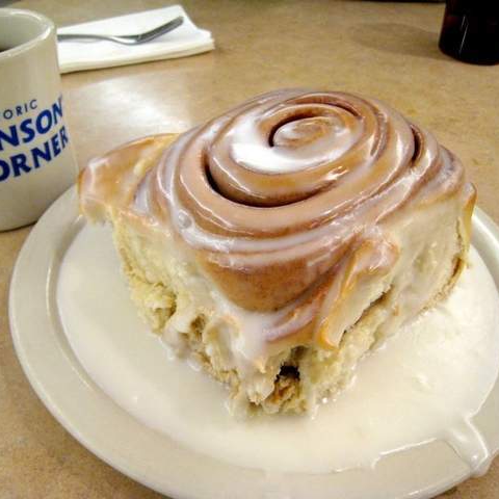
- Determine the physical width of the cinnamon roll seen at (284,236). (in mm)
- around 128 mm
- Where along the depth axis is the metal fork seen at (125,36), counting from the camera in mm?
- around 572 mm
